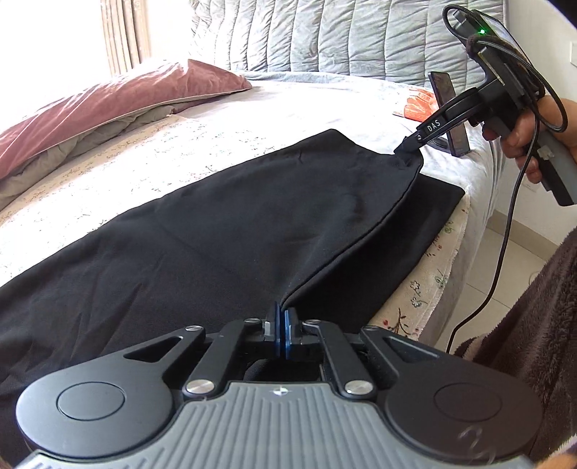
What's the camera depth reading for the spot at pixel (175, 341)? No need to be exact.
approx. 0.09 metres

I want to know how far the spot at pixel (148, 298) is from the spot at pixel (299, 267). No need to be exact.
approx. 0.12 metres

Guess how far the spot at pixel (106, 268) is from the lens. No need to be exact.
approx. 0.21 metres

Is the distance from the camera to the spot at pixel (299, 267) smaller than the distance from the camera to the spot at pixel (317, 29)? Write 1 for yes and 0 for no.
1

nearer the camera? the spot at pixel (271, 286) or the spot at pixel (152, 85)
the spot at pixel (271, 286)

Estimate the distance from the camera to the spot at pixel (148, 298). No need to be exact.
approx. 0.19 metres

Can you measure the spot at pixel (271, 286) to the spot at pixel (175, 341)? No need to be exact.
approx. 0.11 metres

